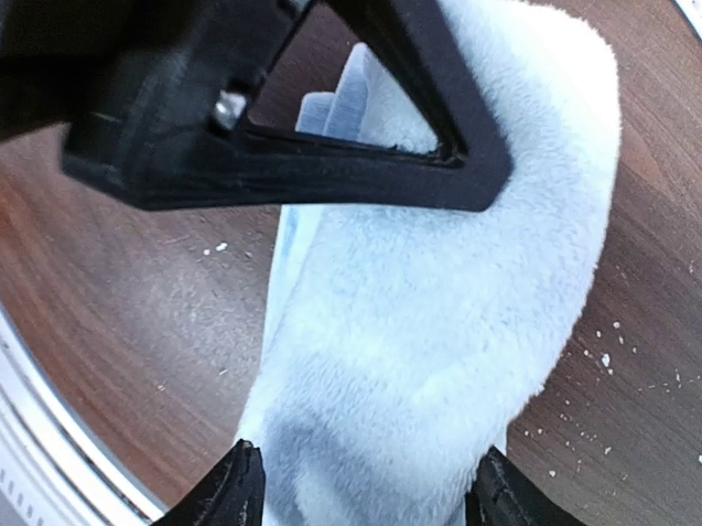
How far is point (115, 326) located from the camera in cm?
15.0

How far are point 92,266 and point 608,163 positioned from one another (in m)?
0.208

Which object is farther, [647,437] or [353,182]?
[647,437]

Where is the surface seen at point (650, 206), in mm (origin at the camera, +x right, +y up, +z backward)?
(136, 25, -130)

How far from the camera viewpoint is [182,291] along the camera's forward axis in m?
0.147

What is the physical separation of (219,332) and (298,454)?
68mm

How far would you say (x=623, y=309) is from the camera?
5.11 inches

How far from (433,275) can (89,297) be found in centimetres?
16.1

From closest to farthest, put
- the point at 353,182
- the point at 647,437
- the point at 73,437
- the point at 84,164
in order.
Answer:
the point at 84,164, the point at 353,182, the point at 647,437, the point at 73,437

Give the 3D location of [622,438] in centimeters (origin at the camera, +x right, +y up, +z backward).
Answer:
(12.3, -8.0, -12.6)

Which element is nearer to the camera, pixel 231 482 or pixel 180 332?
pixel 231 482

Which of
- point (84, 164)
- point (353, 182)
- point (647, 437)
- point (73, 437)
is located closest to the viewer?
point (84, 164)

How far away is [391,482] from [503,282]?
0.058 m

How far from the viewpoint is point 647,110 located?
13.2 centimetres

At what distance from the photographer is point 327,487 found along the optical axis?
9.0 centimetres

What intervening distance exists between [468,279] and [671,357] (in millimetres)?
133

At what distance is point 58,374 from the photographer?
0.500ft

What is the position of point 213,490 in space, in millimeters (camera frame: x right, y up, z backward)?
(-30, -49, -67)

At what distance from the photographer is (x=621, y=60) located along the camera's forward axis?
0.442 ft

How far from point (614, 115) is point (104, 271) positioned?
205mm

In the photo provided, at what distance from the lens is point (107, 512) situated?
0.472ft

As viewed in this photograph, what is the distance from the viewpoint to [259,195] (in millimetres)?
60

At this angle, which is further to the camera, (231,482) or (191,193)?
(231,482)
